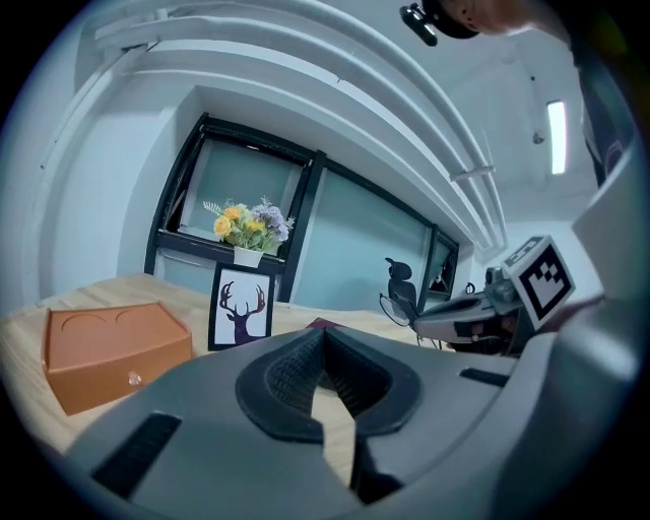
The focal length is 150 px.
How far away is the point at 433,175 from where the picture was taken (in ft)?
3.807

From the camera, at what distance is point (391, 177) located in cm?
112.0

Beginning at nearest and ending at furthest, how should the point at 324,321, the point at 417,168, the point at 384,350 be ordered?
1. the point at 384,350
2. the point at 324,321
3. the point at 417,168

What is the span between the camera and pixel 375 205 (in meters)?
1.374

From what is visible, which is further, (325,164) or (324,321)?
(325,164)

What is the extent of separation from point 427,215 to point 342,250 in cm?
118.5

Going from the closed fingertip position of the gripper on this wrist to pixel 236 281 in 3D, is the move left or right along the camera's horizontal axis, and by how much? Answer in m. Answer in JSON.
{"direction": "left", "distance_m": 0.220}

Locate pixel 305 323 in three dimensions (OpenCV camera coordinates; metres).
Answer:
(-0.072, 0.265, 0.571)

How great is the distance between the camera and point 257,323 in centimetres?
35.1

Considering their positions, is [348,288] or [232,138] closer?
[232,138]

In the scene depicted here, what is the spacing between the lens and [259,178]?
1014 mm

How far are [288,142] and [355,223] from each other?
84.2 centimetres

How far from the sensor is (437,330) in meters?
0.146

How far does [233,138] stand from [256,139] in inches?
6.38

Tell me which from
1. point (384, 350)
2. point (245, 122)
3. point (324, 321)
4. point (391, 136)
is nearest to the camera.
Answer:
point (384, 350)

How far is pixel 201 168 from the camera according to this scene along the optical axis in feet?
2.729

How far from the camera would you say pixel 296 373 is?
0.243 ft

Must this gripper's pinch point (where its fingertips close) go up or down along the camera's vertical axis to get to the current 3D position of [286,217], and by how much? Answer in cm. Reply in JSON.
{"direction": "up", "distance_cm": 34.2}

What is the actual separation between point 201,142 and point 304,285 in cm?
129.6

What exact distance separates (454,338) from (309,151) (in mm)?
1283

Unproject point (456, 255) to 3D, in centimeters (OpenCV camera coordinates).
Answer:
(225.6, -1.3, 212.0)

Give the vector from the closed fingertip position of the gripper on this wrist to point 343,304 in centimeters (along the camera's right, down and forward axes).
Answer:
(17.1, 37.3, 120.5)

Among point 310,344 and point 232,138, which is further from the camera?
point 232,138

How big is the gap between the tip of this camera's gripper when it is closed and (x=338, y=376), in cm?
3.6

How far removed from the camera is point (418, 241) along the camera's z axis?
5.609 ft

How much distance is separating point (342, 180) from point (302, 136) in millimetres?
484

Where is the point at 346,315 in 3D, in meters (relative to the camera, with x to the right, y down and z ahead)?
(0.125, 0.319, 0.787)
